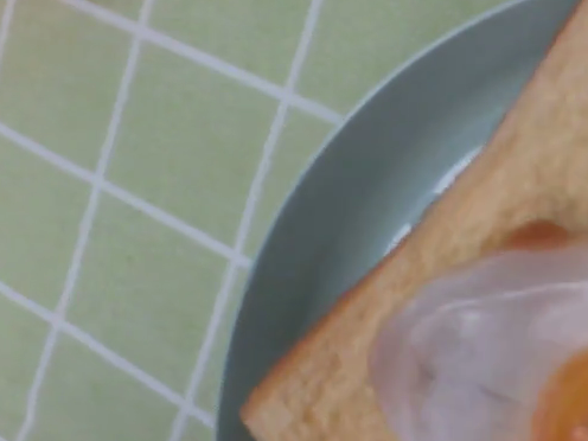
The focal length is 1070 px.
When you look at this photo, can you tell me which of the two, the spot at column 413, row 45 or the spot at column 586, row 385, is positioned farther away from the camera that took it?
The spot at column 413, row 45
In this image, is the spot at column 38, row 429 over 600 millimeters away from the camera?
No
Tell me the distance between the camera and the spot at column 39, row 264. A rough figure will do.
296 millimeters
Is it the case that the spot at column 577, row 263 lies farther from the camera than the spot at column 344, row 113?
No
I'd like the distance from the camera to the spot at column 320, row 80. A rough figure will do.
239 millimeters
